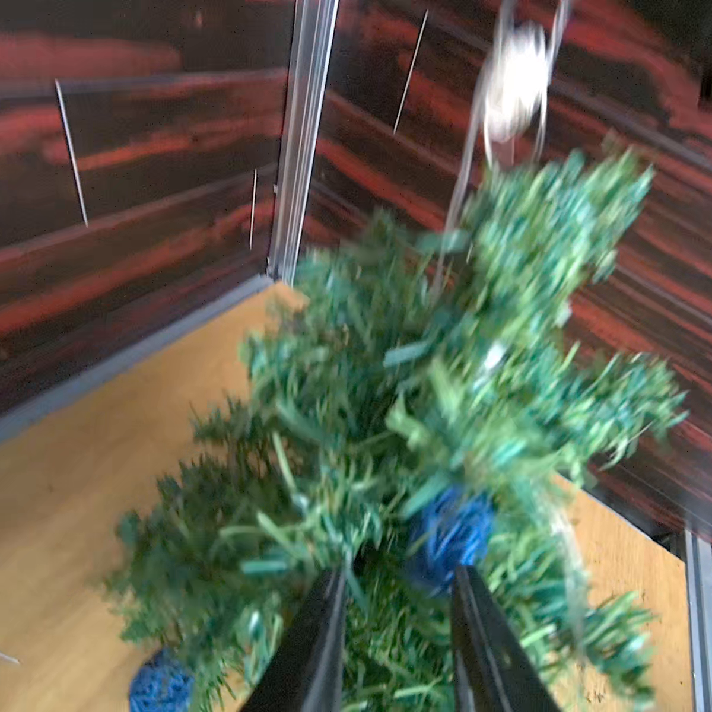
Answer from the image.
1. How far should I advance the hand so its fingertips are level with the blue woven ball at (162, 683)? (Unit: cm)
4.1 cm.
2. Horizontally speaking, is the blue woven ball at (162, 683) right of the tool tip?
No.
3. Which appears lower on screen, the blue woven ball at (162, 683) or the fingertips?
The blue woven ball at (162, 683).
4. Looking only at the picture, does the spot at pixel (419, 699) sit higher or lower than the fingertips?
Lower.
